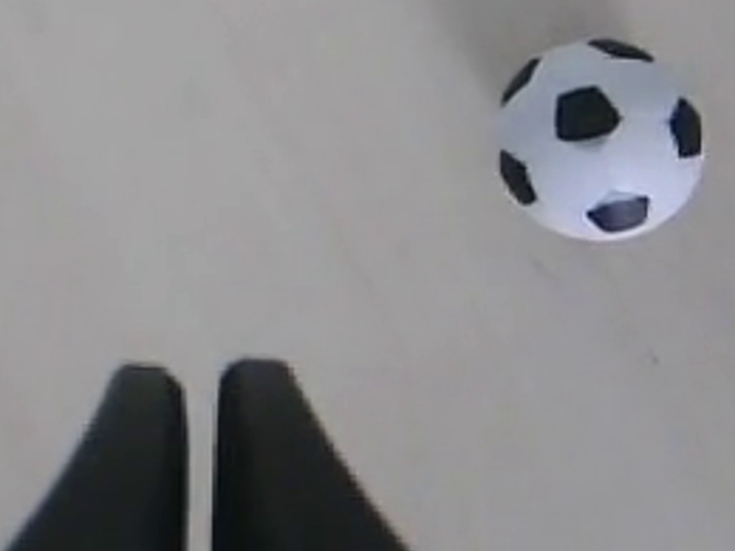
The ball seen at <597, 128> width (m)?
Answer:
Maybe 0.032 m.
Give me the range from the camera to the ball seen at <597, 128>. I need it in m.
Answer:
The camera is 0.225 m from the ball seen at <597, 128>.
